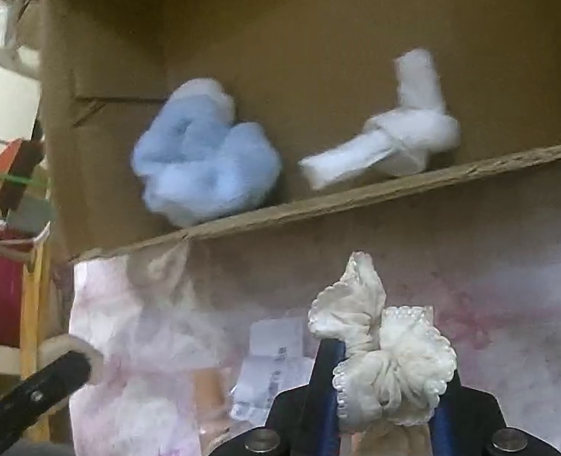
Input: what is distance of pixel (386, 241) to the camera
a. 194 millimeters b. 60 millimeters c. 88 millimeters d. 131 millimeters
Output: a. 194 millimeters
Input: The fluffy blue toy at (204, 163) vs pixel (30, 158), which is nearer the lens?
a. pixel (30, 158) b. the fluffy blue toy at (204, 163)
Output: b. the fluffy blue toy at (204, 163)
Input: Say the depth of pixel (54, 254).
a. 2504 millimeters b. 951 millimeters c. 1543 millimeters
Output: c. 1543 millimeters
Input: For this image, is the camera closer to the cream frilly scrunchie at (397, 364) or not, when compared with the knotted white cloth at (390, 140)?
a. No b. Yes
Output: b. Yes
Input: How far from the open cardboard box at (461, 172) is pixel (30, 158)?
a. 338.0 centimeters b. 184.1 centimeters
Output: b. 184.1 centimeters
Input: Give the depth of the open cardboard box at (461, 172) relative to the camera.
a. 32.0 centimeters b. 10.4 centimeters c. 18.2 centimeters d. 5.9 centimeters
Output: b. 10.4 centimeters
